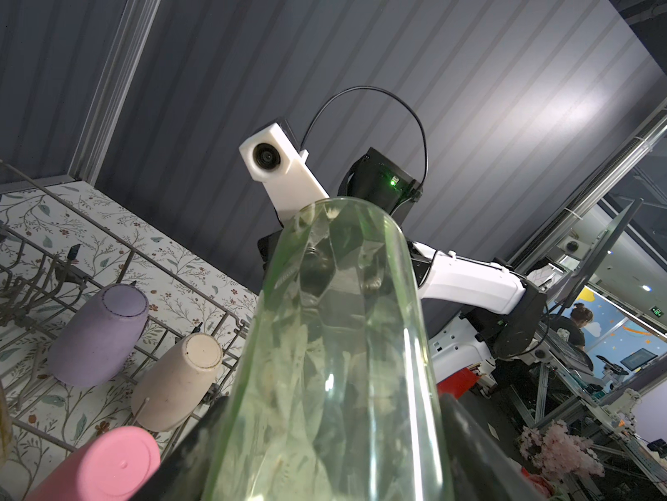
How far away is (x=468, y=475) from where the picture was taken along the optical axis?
0.07 metres

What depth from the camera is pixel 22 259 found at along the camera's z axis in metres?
0.44

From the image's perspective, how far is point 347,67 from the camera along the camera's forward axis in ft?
1.98

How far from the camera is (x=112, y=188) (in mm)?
711

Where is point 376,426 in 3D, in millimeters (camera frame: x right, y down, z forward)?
(11, 41, 70)

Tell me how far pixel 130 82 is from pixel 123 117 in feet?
0.26

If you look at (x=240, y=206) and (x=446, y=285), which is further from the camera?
(x=240, y=206)

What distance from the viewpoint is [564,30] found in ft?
1.88

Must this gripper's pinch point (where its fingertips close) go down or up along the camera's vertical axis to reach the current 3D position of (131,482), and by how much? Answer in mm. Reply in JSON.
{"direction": "down", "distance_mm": 123}

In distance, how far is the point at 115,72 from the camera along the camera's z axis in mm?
603

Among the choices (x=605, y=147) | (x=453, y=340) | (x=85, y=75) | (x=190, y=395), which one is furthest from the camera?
(x=605, y=147)

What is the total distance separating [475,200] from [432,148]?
165 millimetres

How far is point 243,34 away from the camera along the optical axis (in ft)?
1.93

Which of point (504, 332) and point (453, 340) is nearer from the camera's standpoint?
point (504, 332)

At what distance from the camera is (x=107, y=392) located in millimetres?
382

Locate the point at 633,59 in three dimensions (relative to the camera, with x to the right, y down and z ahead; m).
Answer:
(0.628, -0.374, 0.587)

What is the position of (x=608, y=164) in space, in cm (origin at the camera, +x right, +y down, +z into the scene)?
(64.0, -18.8, 65.3)

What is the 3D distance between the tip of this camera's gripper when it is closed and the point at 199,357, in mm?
298

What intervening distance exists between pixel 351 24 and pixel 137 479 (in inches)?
28.81

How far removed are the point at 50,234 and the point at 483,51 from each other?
0.91 metres

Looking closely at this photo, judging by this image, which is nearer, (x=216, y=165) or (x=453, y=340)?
(x=453, y=340)

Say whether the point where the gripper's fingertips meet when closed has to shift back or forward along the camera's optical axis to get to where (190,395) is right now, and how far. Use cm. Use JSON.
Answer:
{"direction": "forward", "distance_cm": 24.1}

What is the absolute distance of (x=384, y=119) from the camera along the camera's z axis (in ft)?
2.09

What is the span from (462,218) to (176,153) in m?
0.72

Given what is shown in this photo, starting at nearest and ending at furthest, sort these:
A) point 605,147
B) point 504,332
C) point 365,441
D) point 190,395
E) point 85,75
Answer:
point 365,441 → point 190,395 → point 504,332 → point 85,75 → point 605,147

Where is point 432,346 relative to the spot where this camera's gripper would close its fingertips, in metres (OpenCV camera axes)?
(0.170, 0.104, 0.385)

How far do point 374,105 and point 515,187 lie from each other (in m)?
0.39
